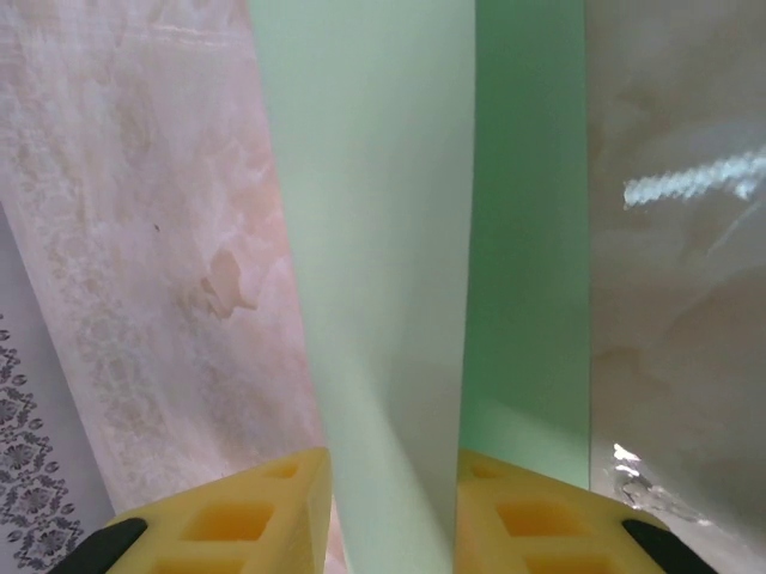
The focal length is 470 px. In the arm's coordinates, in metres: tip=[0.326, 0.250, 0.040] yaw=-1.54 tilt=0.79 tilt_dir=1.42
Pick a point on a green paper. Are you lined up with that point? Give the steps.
Green paper: at (524, 413)
Going straight down, the gripper lands at: (473, 409)
Error right in the picture: about 0.013 m
Error up in the picture: about 0.005 m
Picture right, in the arm's axes = (cos(yaw), sin(yaw)) = (cos(-1.54), sin(-1.54)) = (0.031, -1.000)
Picture up, in the arm's axes = (-sin(yaw), cos(yaw)) = (1.000, 0.031)
Move = error right * picture right + error up * picture up = 0.013 * (0.031, -1.000) + 0.005 * (1.000, 0.031) = (0.005, -0.013) m
Goal = tip + move = (0.326, 0.250) + (0.005, -0.013) = (0.331, 0.237) m
Length of the move = sqrt(0.005^2 + (-0.013)^2) = 0.014 m
Lined up (within 0.02 m)? 0.014 < 0.02, so yes
